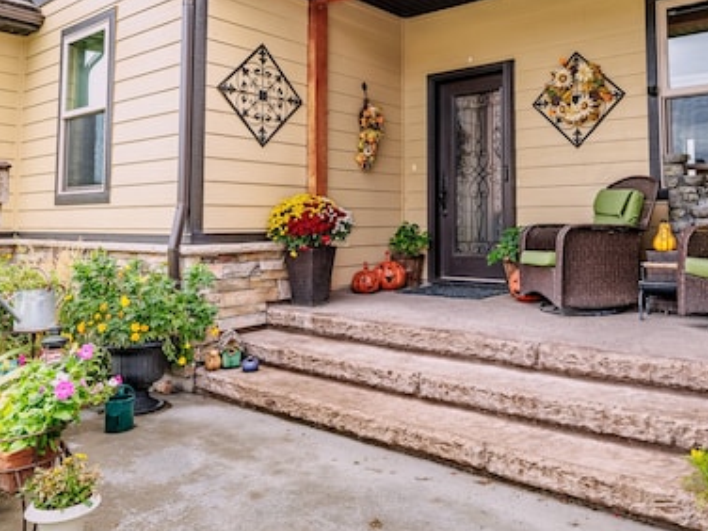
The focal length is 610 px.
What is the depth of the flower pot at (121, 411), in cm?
340.0
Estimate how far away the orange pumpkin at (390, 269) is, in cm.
574.2
